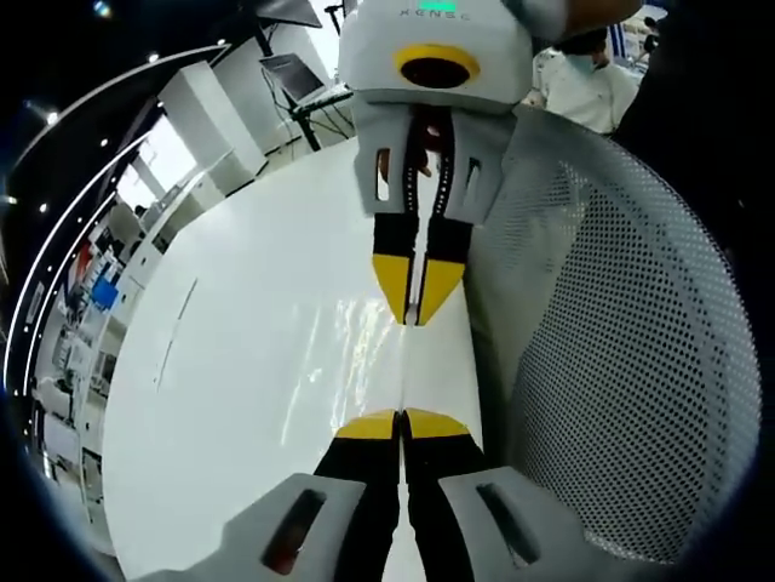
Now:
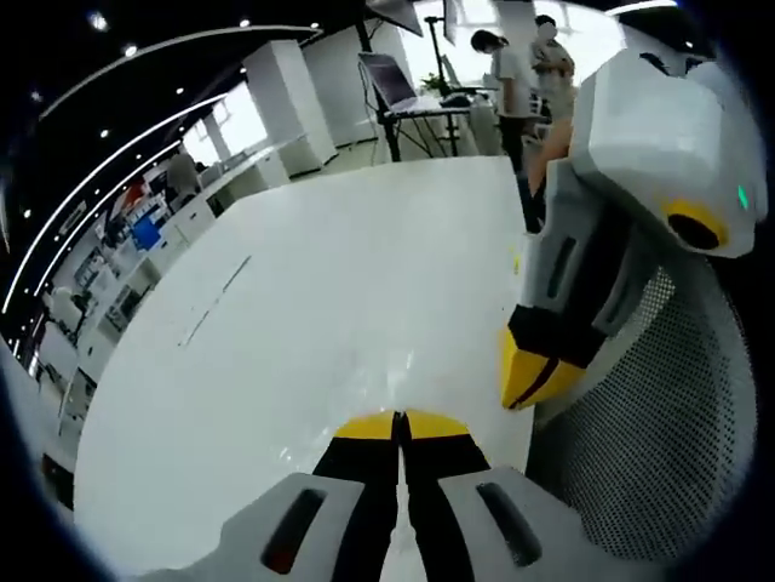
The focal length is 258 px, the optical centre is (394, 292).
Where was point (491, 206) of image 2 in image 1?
hidden
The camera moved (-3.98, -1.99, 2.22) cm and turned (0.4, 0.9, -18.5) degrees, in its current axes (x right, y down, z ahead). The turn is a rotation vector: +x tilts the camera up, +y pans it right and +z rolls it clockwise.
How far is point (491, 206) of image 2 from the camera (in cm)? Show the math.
Match in image 1: hidden, so can't triangulate
Depth: about 36.6 cm
